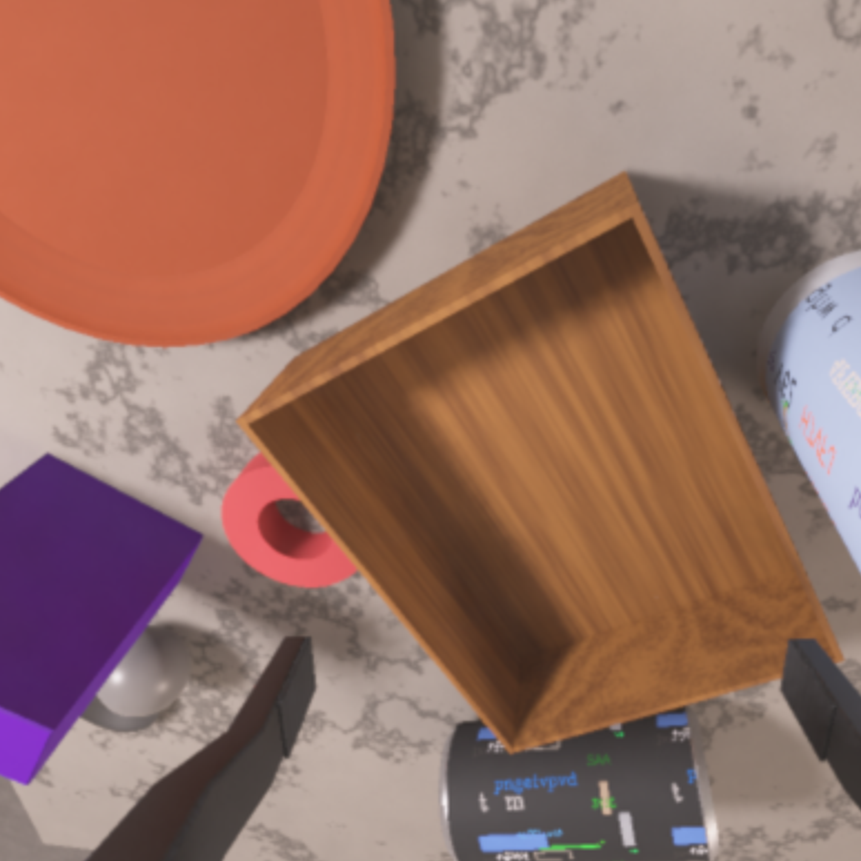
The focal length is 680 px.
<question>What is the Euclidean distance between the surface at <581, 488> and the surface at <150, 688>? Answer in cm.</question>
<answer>~22.2 centimeters</answer>
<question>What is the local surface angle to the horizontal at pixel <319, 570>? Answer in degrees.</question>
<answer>~1°</answer>
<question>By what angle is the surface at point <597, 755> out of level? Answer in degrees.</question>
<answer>~78°</answer>
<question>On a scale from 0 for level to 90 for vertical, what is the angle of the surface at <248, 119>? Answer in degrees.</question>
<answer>~0°</answer>
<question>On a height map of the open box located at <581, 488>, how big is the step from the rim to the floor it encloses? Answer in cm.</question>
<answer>~5.0 centimeters</answer>
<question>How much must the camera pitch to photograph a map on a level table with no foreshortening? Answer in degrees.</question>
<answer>~31°</answer>
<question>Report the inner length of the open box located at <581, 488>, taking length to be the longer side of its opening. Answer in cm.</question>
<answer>~17.5 centimeters</answer>
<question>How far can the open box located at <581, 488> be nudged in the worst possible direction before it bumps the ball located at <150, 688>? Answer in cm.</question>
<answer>~14.0 centimeters</answer>
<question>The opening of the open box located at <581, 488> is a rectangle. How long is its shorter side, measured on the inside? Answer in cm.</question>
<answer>~13.4 centimeters</answer>
